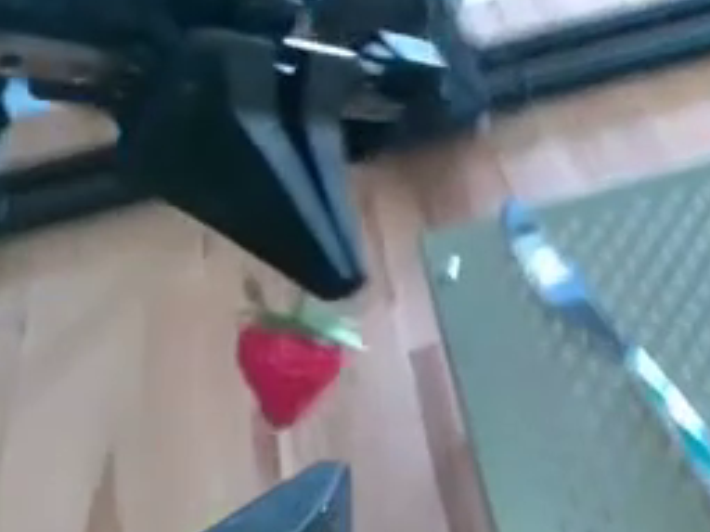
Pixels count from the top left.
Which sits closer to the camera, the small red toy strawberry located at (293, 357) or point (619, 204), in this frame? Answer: The small red toy strawberry located at (293, 357)
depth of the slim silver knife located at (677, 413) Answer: 312 mm
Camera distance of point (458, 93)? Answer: 718 mm
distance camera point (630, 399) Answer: 324 mm
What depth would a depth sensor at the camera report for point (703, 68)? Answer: 709 mm
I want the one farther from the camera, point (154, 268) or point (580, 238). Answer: Point (154, 268)
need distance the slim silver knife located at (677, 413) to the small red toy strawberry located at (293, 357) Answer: 141 mm
